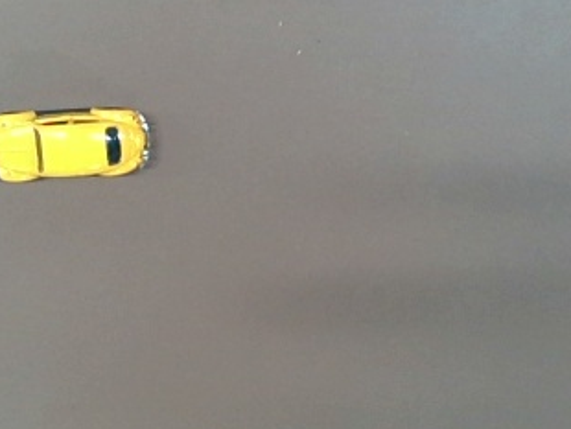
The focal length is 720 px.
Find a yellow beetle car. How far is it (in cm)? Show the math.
Location: (83, 142)
Opposite edges: (66, 110), (70, 176)
Apparent size = √((70 − 66)² + (176 − 110)²) = 66 px
Actual size ≈ 4.4 cm
Distance from the camera = focal length × actual size / apparent size = 720 × 4.4 / 66 = 48.0 cm
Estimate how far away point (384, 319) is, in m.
0.539
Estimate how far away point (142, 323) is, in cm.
53.4
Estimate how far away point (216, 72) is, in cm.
49.1
